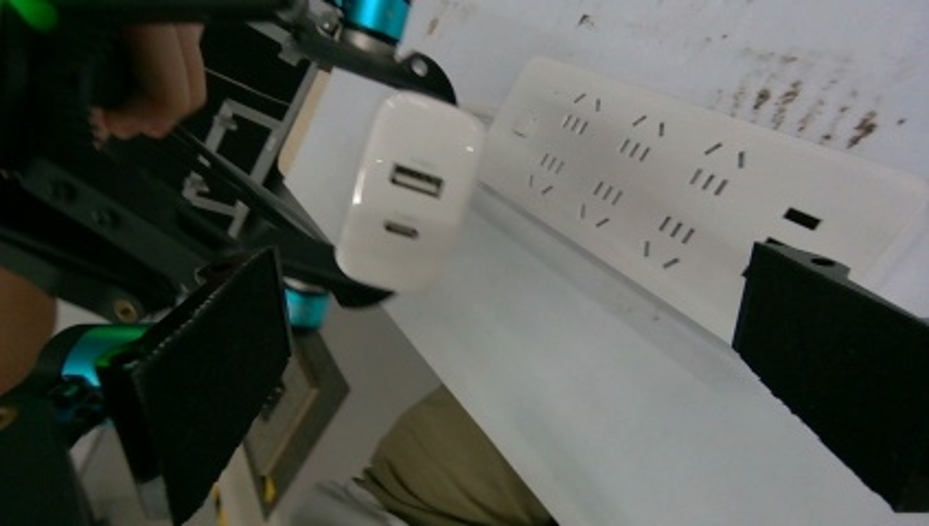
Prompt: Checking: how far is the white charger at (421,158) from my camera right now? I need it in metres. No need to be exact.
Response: 0.11 m

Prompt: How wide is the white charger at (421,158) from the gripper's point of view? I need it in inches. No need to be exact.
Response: 1 in

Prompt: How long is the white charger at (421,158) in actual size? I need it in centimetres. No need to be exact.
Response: 5 cm

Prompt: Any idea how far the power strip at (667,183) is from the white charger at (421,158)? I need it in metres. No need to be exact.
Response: 0.16 m

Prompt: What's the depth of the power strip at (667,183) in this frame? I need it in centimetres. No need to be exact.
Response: 23 cm

